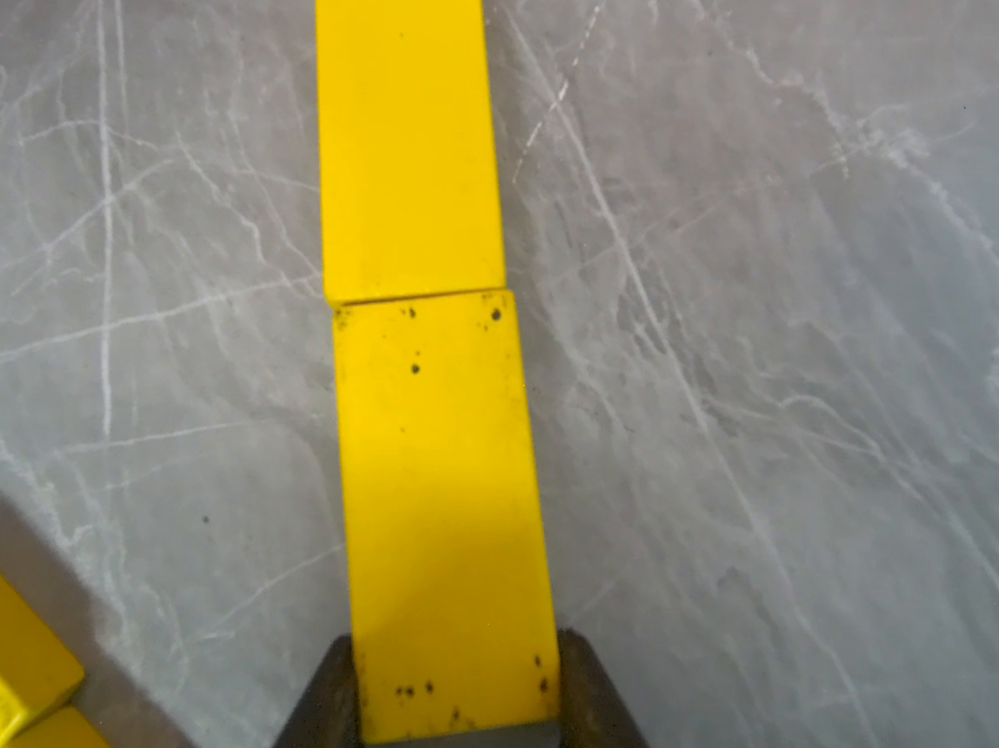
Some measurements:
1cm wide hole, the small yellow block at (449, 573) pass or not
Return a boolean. False
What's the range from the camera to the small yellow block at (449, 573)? 8.9cm
